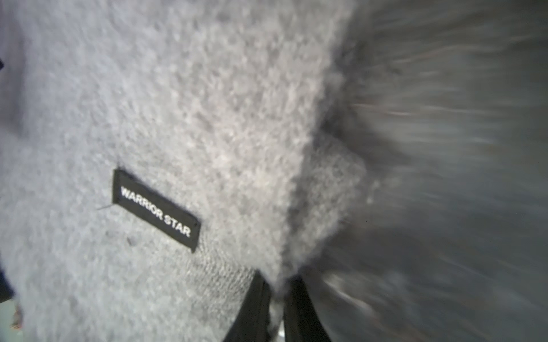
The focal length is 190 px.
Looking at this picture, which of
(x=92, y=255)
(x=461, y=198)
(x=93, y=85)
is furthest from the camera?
(x=92, y=255)

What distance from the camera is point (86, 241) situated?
0.119 metres

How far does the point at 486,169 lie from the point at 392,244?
0.129ft

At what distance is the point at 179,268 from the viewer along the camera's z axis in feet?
0.327

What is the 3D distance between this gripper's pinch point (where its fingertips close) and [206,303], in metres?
0.040

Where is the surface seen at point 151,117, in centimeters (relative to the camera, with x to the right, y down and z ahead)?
(-5.2, -2.0, 8.2)

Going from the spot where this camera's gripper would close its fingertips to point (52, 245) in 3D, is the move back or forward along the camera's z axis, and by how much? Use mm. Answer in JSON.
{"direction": "forward", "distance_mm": 34}

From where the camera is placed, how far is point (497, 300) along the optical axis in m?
0.065

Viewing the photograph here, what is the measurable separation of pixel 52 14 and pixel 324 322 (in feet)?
0.639

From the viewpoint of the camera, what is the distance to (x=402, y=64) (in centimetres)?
7.1

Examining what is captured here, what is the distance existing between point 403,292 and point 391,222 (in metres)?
0.027

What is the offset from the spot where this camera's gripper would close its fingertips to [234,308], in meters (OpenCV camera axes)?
(-0.021, 0.017, 0.003)

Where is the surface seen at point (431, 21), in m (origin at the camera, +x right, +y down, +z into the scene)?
(0.055, -0.048, 0.067)

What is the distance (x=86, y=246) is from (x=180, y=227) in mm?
78

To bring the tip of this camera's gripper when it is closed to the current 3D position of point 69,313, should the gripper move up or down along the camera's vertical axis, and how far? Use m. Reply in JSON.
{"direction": "down", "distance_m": 0.041}

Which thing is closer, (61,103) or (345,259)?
(345,259)

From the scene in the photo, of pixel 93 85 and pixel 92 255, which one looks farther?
pixel 92 255

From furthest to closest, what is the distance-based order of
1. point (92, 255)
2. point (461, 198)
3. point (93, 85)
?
1. point (92, 255)
2. point (93, 85)
3. point (461, 198)

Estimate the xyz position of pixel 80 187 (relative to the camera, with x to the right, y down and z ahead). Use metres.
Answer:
(-0.114, 0.011, 0.114)

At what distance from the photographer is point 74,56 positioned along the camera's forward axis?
9.5cm

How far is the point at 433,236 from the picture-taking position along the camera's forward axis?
0.071 m

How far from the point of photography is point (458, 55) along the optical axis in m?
0.065

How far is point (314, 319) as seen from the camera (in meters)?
0.062

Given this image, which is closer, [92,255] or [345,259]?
[345,259]

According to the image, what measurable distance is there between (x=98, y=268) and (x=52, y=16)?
5.12 inches

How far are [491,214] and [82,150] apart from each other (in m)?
0.187

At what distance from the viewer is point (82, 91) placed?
0.098 meters
